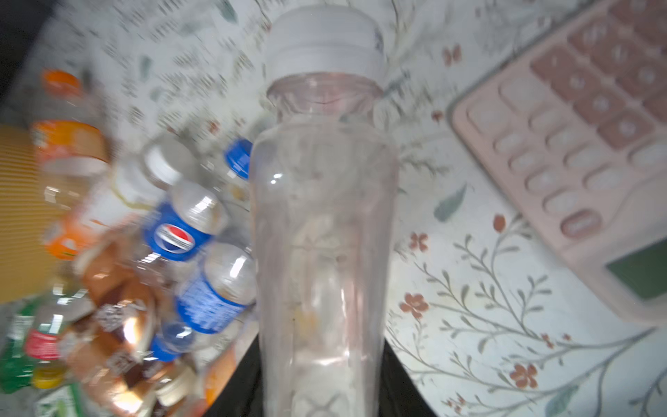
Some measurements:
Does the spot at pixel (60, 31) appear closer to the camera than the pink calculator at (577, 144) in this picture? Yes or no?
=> No
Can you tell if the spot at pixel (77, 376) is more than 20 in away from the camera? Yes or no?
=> No
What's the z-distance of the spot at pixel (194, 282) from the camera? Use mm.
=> 181 mm
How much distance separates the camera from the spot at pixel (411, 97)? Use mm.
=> 183 mm
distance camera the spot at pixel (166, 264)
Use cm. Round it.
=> 21 cm
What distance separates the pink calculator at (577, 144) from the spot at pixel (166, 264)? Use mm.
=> 305 mm
